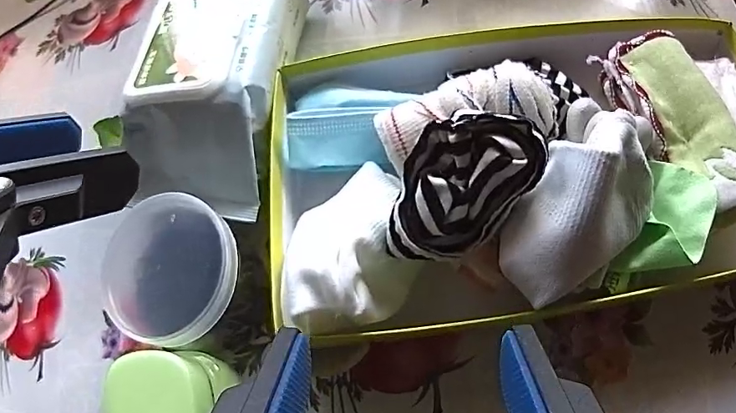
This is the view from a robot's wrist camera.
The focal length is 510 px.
To reach the shallow yellow-green box at (504,43), does the blue face mask need to go left or right, judging by the image?
Answer:
right
Horizontal direction for moving the green square case at (151,400) to the blue face mask? (left/right)
Answer:
right
With respect to the black-and-white striped sock at (470,183), is the blue face mask on the right or the left as seen in the photo?
Answer:
left
